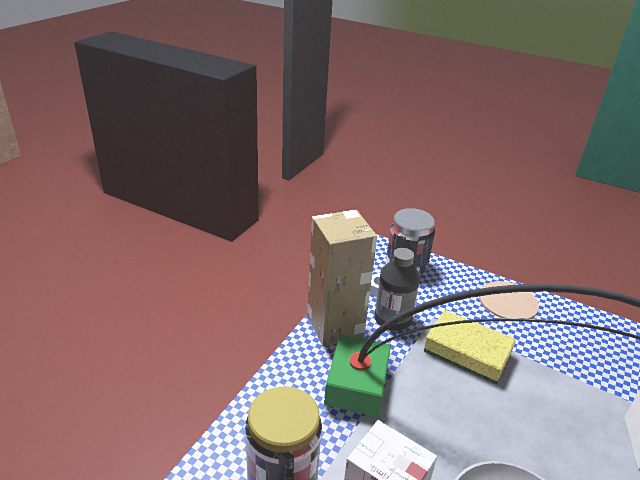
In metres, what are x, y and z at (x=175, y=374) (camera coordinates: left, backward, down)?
(0.431, -1.669, 0.401)

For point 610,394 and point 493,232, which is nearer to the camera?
point 610,394

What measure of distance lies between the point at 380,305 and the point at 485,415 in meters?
0.218

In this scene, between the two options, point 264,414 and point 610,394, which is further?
point 610,394

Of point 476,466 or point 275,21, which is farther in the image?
point 275,21

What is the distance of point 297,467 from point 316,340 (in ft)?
0.925

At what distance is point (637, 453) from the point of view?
0.696 m

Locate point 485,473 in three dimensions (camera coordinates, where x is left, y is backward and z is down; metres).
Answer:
(-0.192, -0.649, 0.271)

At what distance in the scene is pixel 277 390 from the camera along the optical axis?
24.00 inches

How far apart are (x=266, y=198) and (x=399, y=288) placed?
1766mm

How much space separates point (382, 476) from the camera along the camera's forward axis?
0.608 metres

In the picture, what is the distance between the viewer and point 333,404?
73.7 centimetres

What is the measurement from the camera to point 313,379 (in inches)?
30.83

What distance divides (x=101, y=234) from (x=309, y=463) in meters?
1.881

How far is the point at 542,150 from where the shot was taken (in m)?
3.109

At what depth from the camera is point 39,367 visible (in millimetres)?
1664

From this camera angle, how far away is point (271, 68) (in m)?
4.032
